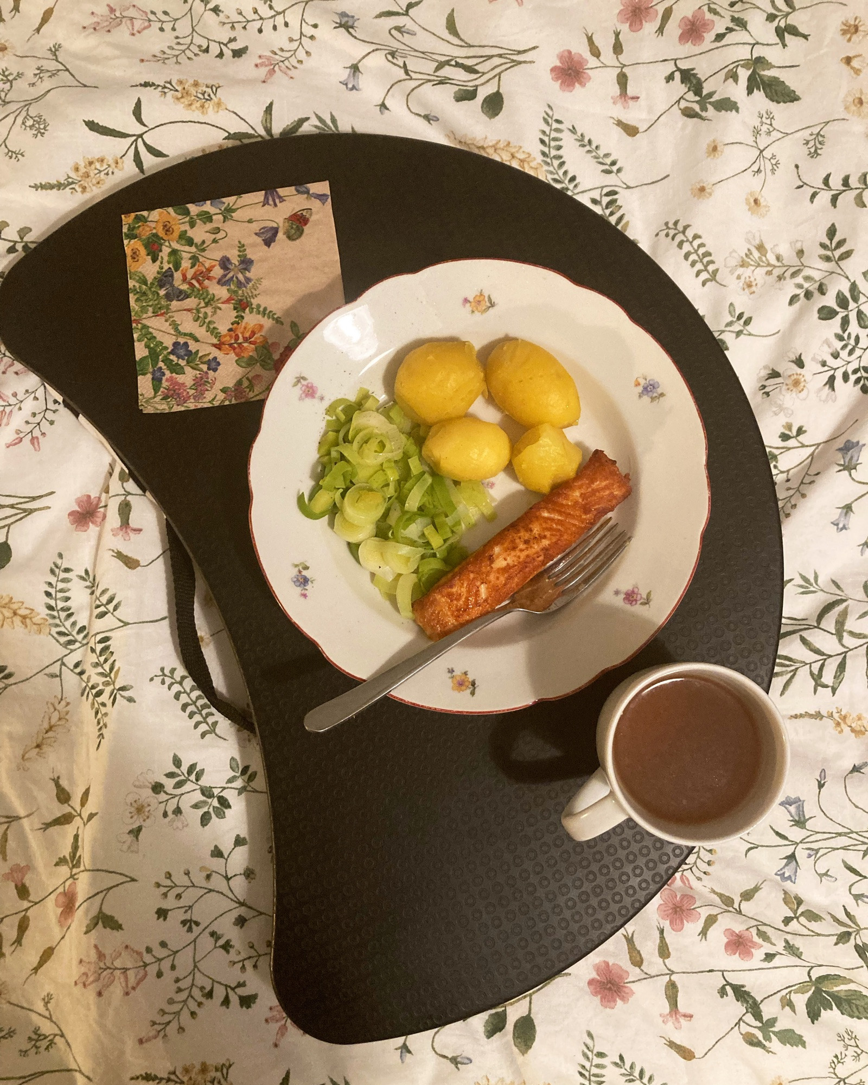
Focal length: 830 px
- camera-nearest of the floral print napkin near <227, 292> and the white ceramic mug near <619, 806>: white ceramic mug
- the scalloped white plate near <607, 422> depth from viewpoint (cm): 46.5
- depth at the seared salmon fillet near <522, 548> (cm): 44.1
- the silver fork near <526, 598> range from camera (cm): 44.3
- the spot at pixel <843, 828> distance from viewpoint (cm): 48.9
